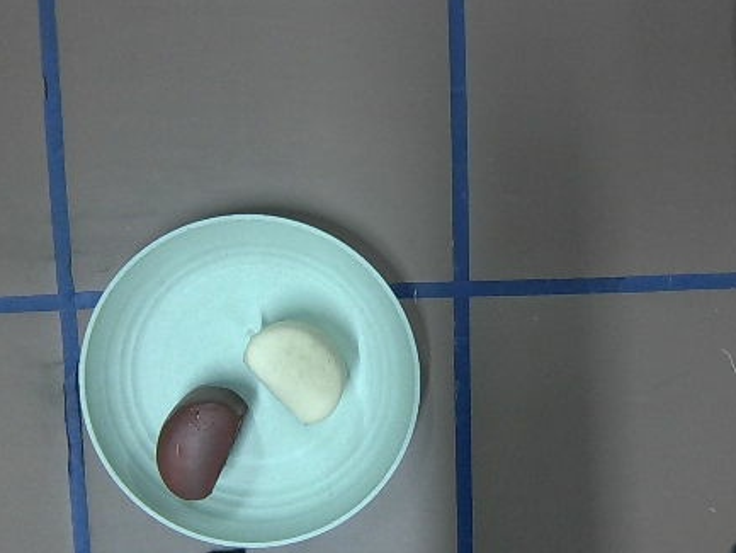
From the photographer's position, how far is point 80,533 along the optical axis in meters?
0.51

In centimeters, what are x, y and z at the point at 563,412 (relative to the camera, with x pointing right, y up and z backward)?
(12.4, -8.6, -49.1)

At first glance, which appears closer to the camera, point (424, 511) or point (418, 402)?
point (418, 402)

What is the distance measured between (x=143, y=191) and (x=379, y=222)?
0.474ft

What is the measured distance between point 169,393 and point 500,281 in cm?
21.7

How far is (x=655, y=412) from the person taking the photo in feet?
1.60

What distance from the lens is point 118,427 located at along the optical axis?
49.0 centimetres

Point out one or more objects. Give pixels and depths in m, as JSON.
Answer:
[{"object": "pale green plate", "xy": [181, 334], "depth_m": 0.492}, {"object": "brown bun", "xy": [199, 446], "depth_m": 0.457}, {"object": "white bun", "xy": [296, 370], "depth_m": 0.451}]

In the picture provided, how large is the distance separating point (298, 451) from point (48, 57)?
0.28 meters

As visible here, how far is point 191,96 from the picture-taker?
482 millimetres

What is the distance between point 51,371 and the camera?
0.50 metres

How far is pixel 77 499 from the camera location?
20.04 inches

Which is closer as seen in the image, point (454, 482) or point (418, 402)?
point (418, 402)

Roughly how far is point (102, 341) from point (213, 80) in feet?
0.55

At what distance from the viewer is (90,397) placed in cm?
47.9

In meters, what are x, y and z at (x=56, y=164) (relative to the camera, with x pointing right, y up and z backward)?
(-0.187, 0.068, -0.489)

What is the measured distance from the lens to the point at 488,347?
1.604 feet
